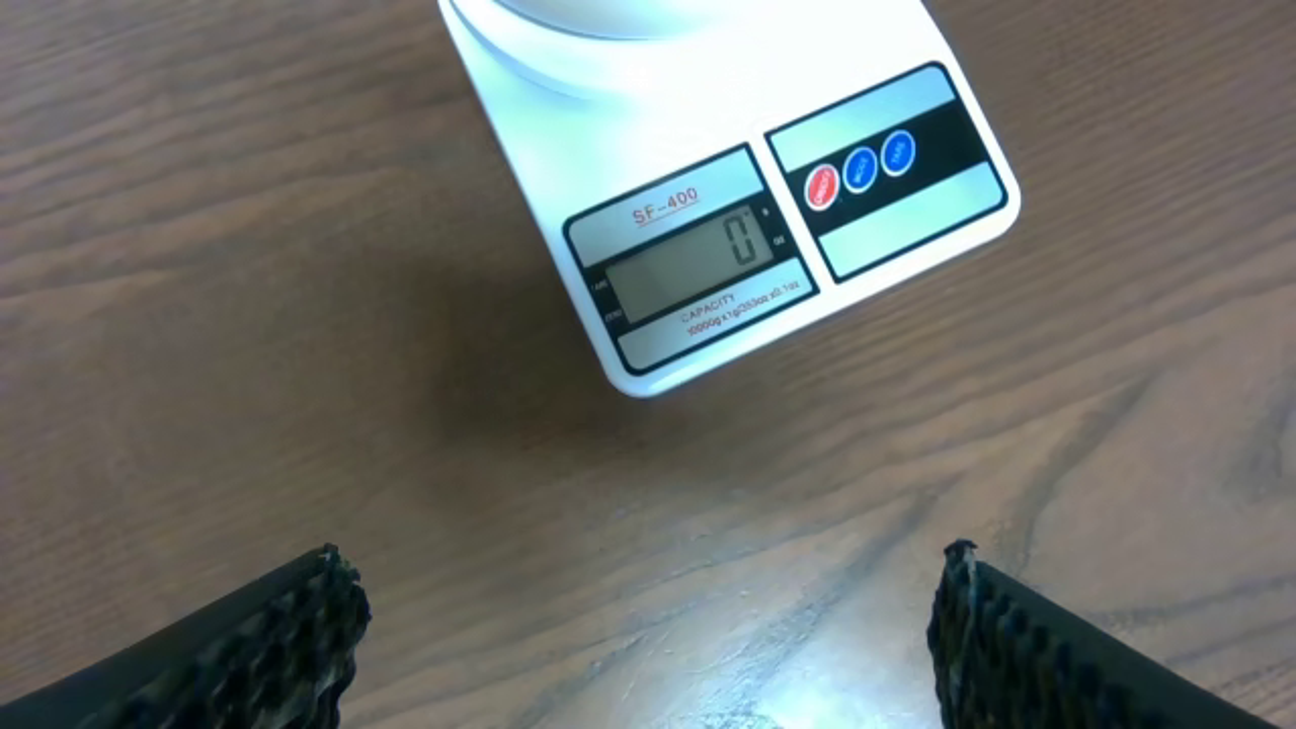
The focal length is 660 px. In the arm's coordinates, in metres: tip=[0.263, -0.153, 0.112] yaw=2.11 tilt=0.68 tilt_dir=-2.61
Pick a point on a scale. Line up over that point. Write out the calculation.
Scale: at (606, 122)
Going straight down, the gripper lands at: (648, 552)
Error right in the picture: about -0.015 m
Error up in the picture: about 0.137 m
Picture right, in the arm's axes = (cos(yaw), sin(yaw)) = (cos(2.11), sin(2.11)) = (-0.513, 0.858)
Picture up, in the arm's axes = (-sin(yaw), cos(yaw)) = (-0.858, -0.513)
Move = error right * picture right + error up * picture up = -0.015 * (-0.513, 0.858) + 0.137 * (-0.858, -0.513) = (-0.110, -0.083) m
New position = tip + move = (0.263, -0.153) + (-0.110, -0.083) = (0.153, -0.236) m
Distance to move = sqrt((-0.110)^2 + (-0.083)^2) = 0.138 m
Lined up before moving (within 0.02 m)? 0.138 >= 0.02, so no
